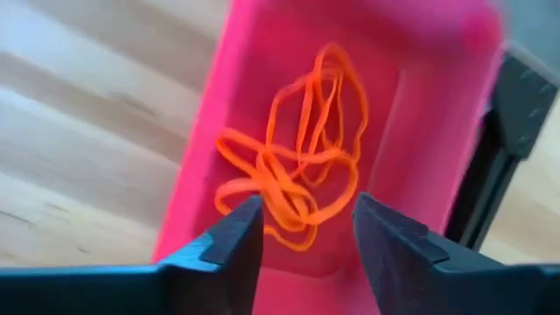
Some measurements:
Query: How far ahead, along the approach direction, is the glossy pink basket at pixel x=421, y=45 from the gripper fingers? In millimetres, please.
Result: approximately 91 millimetres
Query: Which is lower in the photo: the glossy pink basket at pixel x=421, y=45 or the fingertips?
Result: the fingertips
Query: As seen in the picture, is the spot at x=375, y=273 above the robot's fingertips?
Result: no
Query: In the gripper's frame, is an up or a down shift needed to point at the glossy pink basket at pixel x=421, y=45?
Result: up
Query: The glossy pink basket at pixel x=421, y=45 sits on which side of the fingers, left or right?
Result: right
